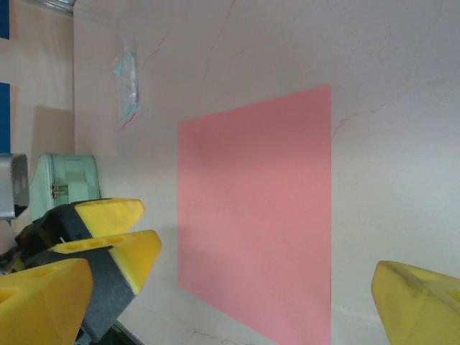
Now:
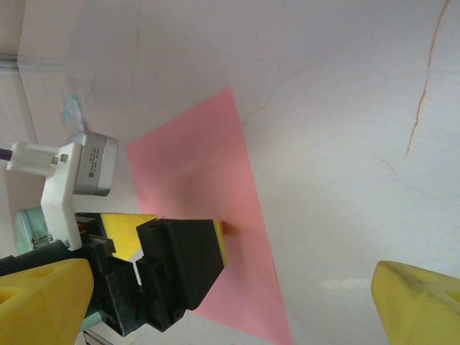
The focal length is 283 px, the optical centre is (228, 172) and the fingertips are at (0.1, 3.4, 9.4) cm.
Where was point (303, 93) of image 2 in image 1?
[434, 106]
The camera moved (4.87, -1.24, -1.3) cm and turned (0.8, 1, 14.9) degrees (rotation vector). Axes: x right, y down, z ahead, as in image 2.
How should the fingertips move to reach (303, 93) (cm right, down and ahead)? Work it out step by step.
Same point in image 1: (434, 106)
Lens distortion: small
With the camera's turn undone = (434, 106) rotated by (-0.8, -1, -14.9) degrees = (403, 62)
Shift in x = 403 - 303 = 100 px
Pixels from centre = 403 - 228 = 175 px
Depth = (focal length × move right - pixels from centre × move ahead) / shift = (283 × 4.87 - 175 × (-1.3)) / 100 = (1378.21 - (-227.5)) / 100 = 1605.71 / 100 = 16.1 cm
Right of the camera = (x - centre x) × depth / focal length = (303 - 228) × 16.1 / 283 = 4.3 cm
Down from the camera = (y - centre y) × depth / focal length = (93 - 172) × 16.1 / 283 = -4.5 cm
Offset = (right, down, depth) - fingertips = (4.3, -4.5, 16.1) - (0.1, 3.4, 9.4) = (4.2, -7.9, 6.7) cm
Would closing now pinch that exact spot? no
